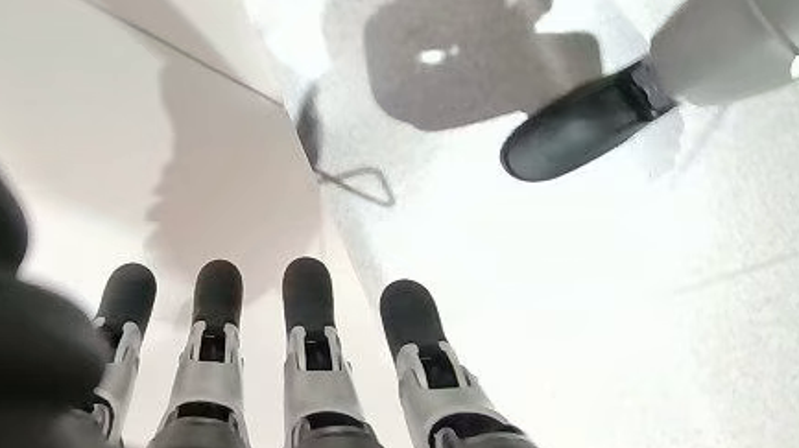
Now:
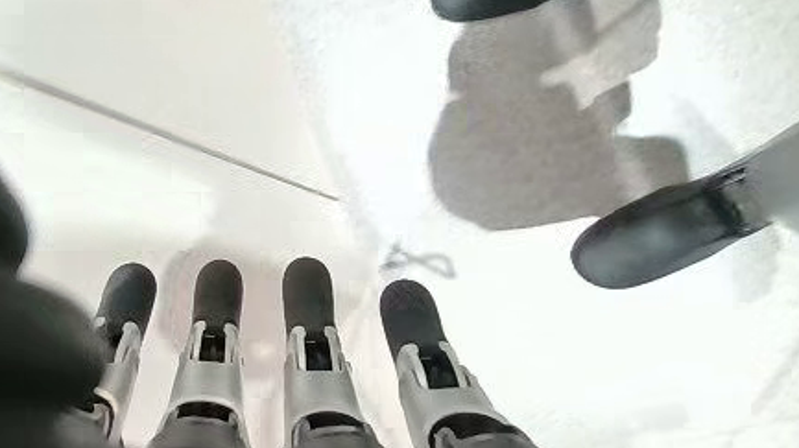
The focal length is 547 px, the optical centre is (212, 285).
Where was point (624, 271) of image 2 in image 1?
[547, 165]
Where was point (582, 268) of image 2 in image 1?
[509, 165]
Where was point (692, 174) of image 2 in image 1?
[607, 69]
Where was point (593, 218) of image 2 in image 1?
[519, 115]
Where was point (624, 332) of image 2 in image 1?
[546, 222]
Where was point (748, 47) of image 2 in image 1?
out of view
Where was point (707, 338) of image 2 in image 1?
[618, 223]
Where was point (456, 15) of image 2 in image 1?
out of view
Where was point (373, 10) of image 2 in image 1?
out of view
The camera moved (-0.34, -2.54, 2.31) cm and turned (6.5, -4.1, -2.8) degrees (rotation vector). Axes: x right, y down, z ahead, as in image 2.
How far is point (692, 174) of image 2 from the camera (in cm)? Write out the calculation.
In image 1: (607, 69)
Lens distortion: small
Without the rotation = (607, 69) rotated by (-6.5, 4.1, 2.8) degrees = (663, 149)
Disparity in x = 663 - 692 = -29 px
Pixels from centre = 663 - 212 = 451 px
Depth = (focal length * move right - pixels from centre * move ahead) / disparity = (547 * (-0.34) - 451 * 2.31) / (-29) = (-185.98 - 1041.81) / (-29) = -1227.79 / (-29) = 42.3 cm
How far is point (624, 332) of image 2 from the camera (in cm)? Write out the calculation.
In image 1: (546, 222)
Lens distortion: small
Without the rotation = (546, 222) rotated by (-6.5, 4.1, 2.8) degrees = (602, 301)
Disparity in y = 301 - 332 = -31 px
Pixels from centre = 301 - 285 = 16 px
Depth = (focal length * move down - pixels from centre * move ahead) / disparity = (547 * (-2.54) - 16 * 2.31) / (-31) = (-1389.38 - 36.96) / (-31) = -1426.34 / (-31) = 46.0 cm
